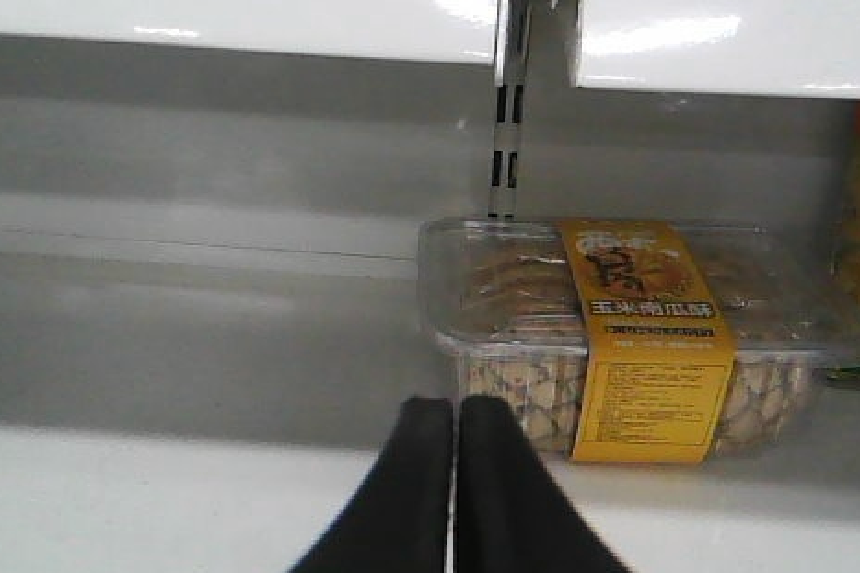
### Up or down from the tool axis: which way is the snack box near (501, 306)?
Down.

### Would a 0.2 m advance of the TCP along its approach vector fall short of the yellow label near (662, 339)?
Yes.

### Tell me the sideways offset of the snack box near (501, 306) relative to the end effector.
Right by 0.028 m.

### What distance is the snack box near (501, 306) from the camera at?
0.491 m.

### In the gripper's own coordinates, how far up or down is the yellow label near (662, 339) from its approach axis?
Down by 0.142 m.

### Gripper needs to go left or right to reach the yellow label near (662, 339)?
Right.

